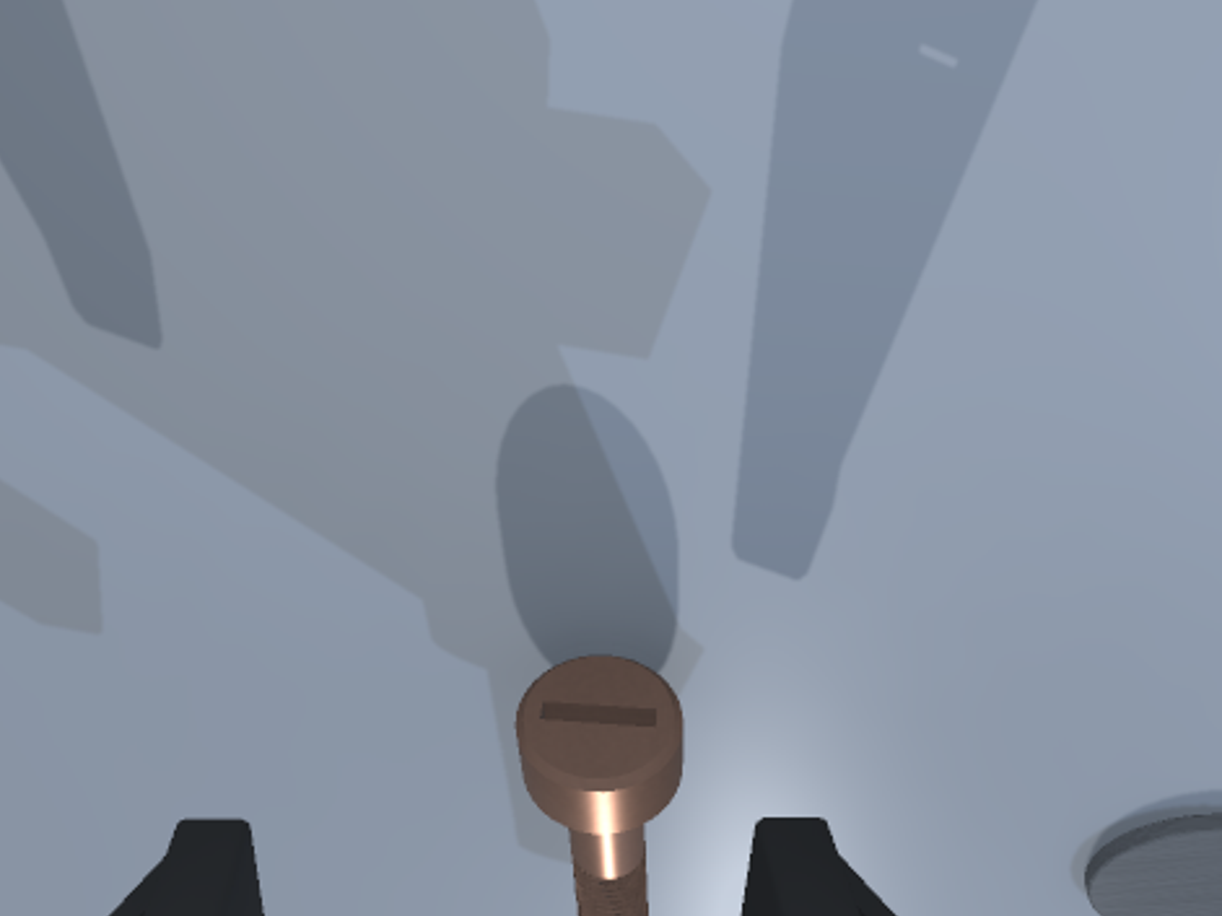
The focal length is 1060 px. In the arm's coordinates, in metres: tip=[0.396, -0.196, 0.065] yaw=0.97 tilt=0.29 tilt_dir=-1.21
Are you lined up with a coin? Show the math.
Coin: at (1210, 878)
Where the gripper would land: (533, 716)
Gap right in the picture ~ 0.070 m
Gap up in the picture ~ -0.009 m
Picture right, in the arm's axes = (cos(yaw), sin(yaw)) = (cos(0.97), sin(0.97)) = (0.565, 0.825)
Picture up, in the arm's axes = (-sin(yaw), cos(yaw)) = (-0.825, 0.565)
Move = gap right * picture right + gap up * picture up = 0.070 * (0.565, 0.825) + (-0.009) * (-0.825, 0.565) = (0.047, 0.053) m
New position = tip + move = (0.396, -0.196) + (0.047, 0.053) = (0.443, -0.143) m
Length of the move = sqrt(0.047**2 + 0.053**2) = 0.071 m
Lined up (within 0.02 m)? 0.071 >= 0.02, so no
